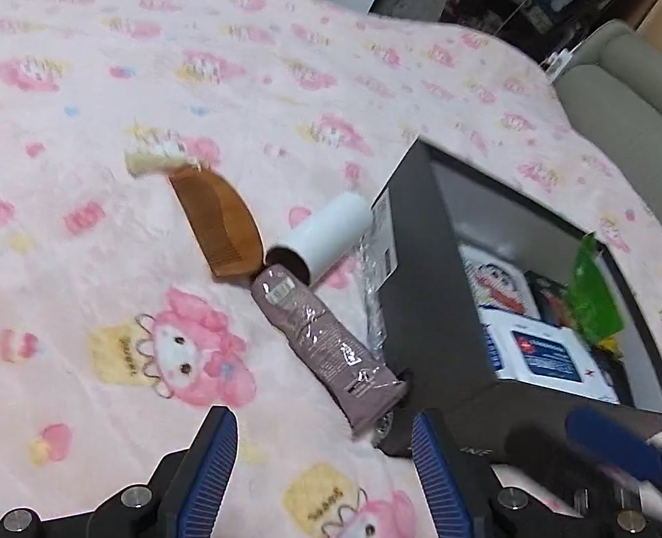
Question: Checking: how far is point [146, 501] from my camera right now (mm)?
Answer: 68mm

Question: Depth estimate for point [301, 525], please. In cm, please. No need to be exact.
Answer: 20cm

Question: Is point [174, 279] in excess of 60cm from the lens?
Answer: no

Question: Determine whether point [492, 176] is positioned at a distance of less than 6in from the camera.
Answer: no

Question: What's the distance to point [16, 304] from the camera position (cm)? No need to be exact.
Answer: 20cm

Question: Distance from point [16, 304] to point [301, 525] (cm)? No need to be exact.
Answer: 21cm

